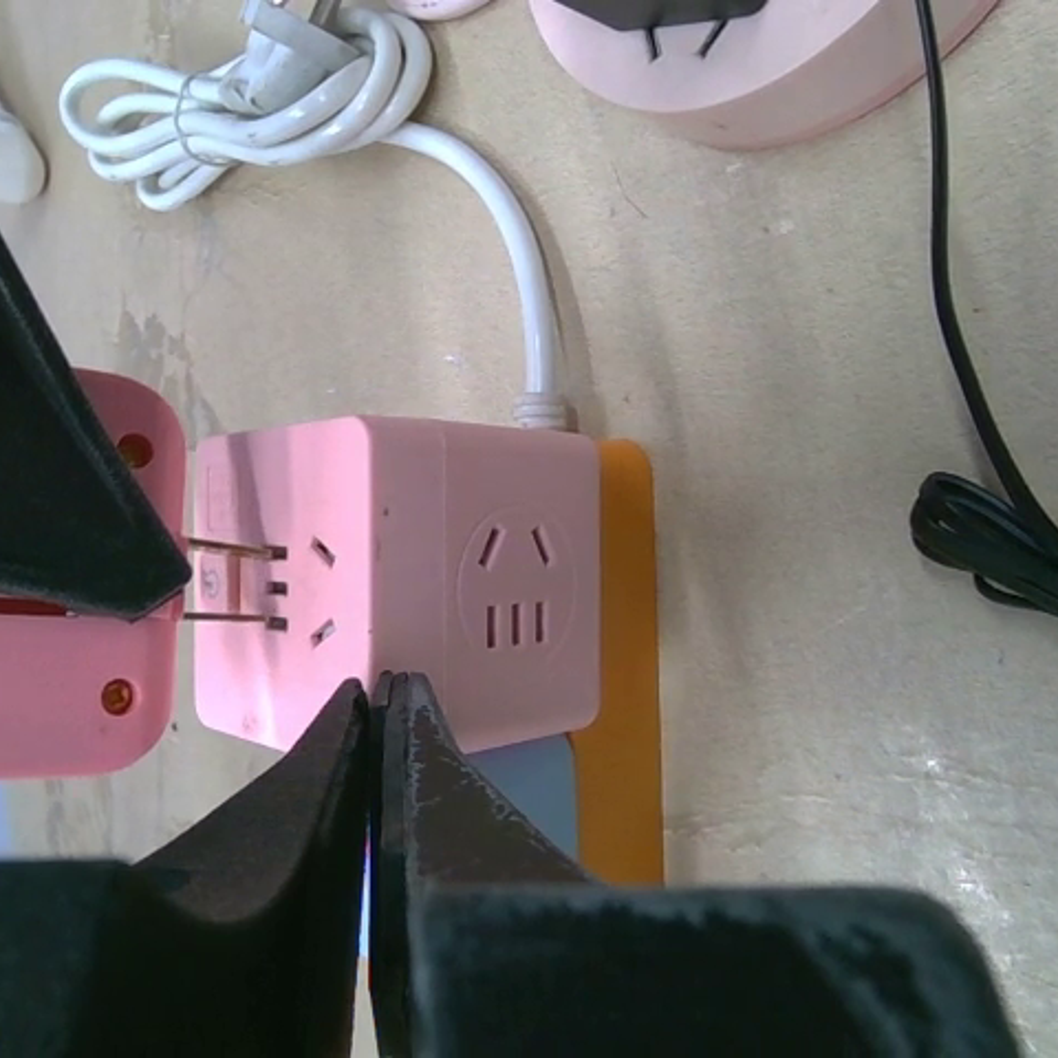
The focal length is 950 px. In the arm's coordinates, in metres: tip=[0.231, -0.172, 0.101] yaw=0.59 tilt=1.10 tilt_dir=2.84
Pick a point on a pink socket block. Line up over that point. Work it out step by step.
Pink socket block: pixel (428, 516)
Going straight down, the gripper lands at: (524, 667)
Offset right in the image: about -0.005 m
Offset up in the image: about 0.026 m
Image right, in the arm's axes = (cos(yaw), sin(yaw)) = (cos(0.59), sin(0.59)) = (0.831, 0.556)
Image up, in the arm's axes = (-sin(yaw), cos(yaw)) = (-0.556, 0.831)
Move = offset right * image right + offset up * image up = -0.005 * (0.831, 0.556) + 0.026 * (-0.556, 0.831) = (-0.019, 0.019) m
Target = tip + move = (0.231, -0.172) + (-0.019, 0.019) = (0.212, -0.153) m
Length of the move = sqrt((-0.019)^2 + 0.019^2) = 0.027 m
Lined up already (within 0.02 m)? 0.027 >= 0.02, so no
